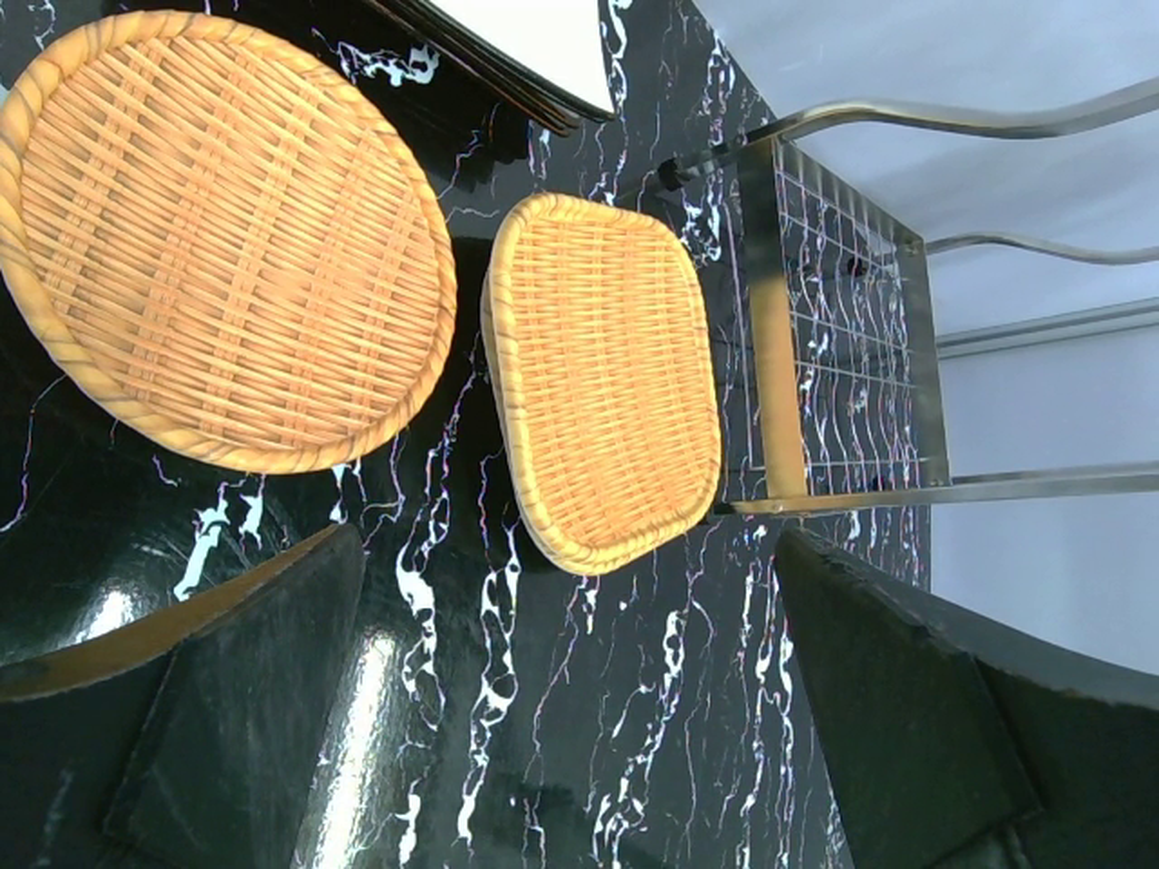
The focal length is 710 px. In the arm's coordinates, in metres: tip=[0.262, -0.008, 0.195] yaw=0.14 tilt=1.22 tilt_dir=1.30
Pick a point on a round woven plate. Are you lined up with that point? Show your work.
Round woven plate: at (227, 245)
Going straight down, the gripper lands at: (219, 544)
Offset right in the image ~ -0.017 m
Offset up in the image ~ 0.111 m
Image right, in the arm's axes = (cos(yaw), sin(yaw)) = (cos(0.14), sin(0.14)) = (0.990, 0.140)
Image up, in the arm's axes = (-sin(yaw), cos(yaw)) = (-0.140, 0.990)
Move = offset right * image right + offset up * image up = -0.017 * (0.990, 0.140) + 0.111 * (-0.140, 0.990) = (-0.032, 0.108) m
Target = tip + move = (0.262, -0.008) + (-0.032, 0.108) = (0.230, 0.100) m
Length of the move = sqrt((-0.032)**2 + 0.108**2) = 0.113 m
Lined up (within 0.02 m)? 0.113 >= 0.02, so no
